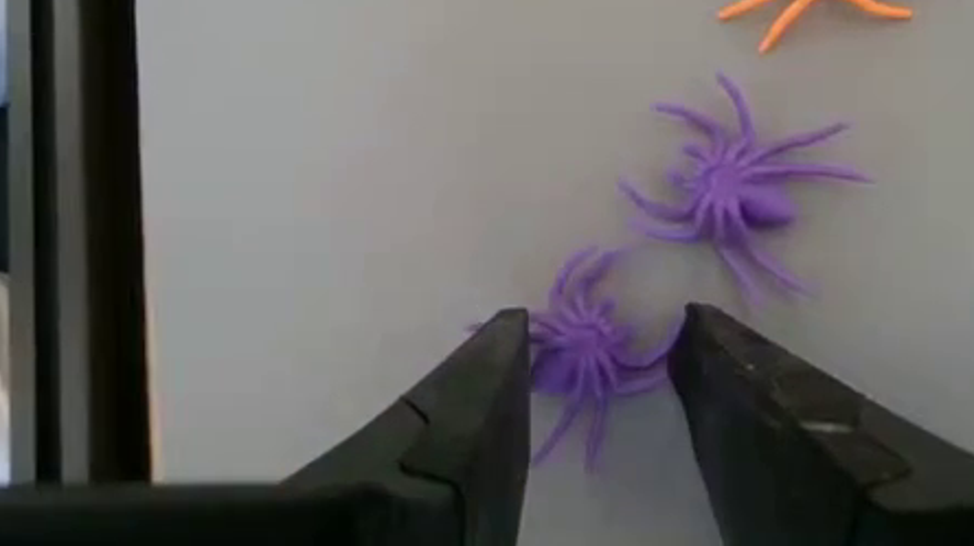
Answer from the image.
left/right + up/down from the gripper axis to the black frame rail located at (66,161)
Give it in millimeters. The gripper should go 96 millimeters to the left and 23 millimeters up.
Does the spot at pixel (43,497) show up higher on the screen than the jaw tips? No.
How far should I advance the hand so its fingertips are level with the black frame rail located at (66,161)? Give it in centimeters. 2.6 centimeters or so.
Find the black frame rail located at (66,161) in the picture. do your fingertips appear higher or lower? The fingertips are lower in the picture.
